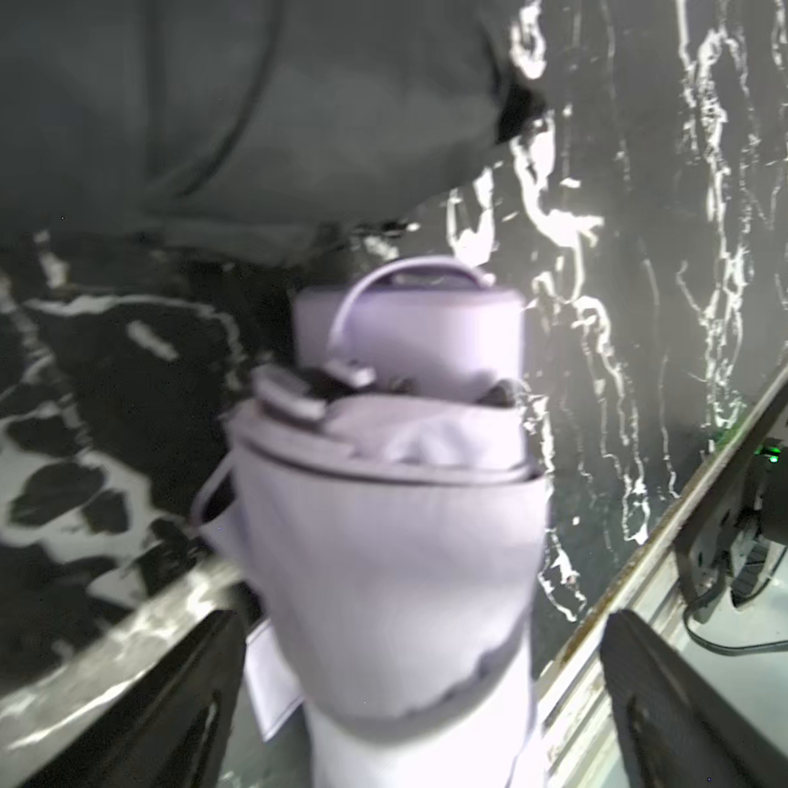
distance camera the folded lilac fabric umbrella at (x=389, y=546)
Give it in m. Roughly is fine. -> ~0.07m.
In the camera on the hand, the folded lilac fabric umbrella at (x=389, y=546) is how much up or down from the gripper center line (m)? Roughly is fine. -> 0.03m up.
